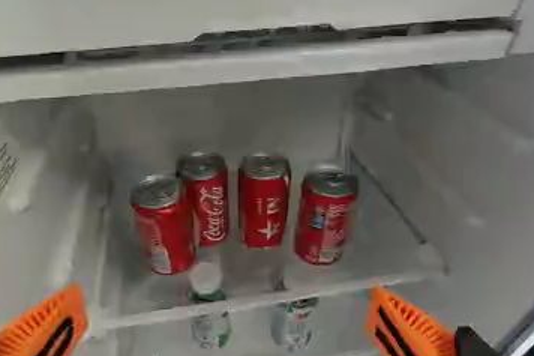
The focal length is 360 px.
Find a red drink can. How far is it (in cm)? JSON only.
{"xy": [162, 212], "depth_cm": 34.5}
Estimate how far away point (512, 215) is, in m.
0.310
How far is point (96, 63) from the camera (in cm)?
21.0
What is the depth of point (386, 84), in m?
0.465
